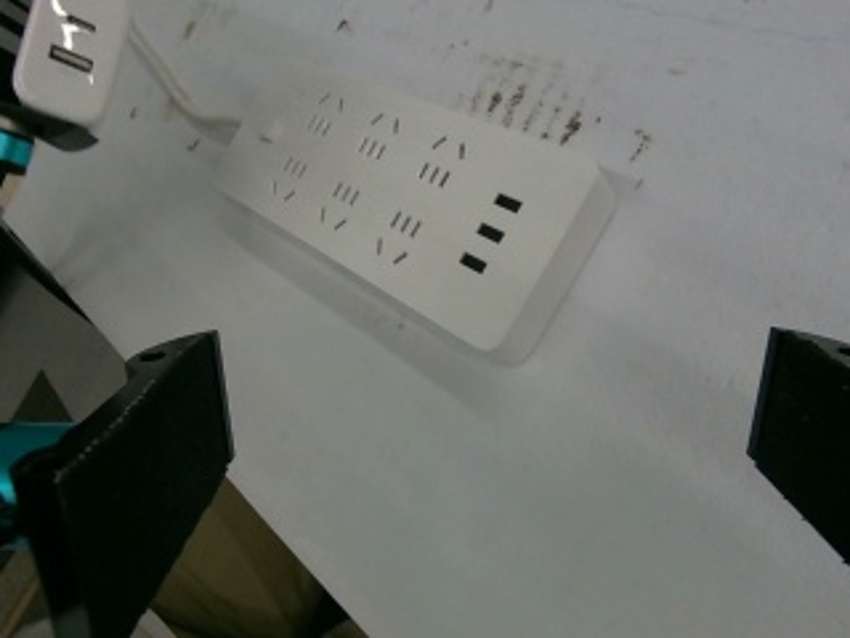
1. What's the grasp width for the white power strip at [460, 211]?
8.4 centimeters.
